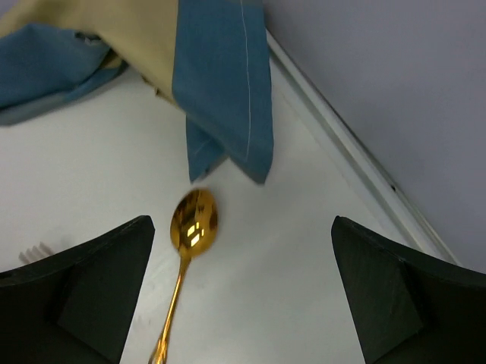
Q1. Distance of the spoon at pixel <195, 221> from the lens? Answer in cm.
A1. 26.5 centimetres.

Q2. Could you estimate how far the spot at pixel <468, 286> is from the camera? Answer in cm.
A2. 6.0 centimetres.

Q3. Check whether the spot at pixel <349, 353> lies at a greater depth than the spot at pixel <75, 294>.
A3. Yes.

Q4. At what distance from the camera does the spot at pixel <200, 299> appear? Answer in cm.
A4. 27.7 centimetres.

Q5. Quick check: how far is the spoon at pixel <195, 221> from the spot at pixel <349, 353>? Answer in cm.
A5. 18.8 centimetres.

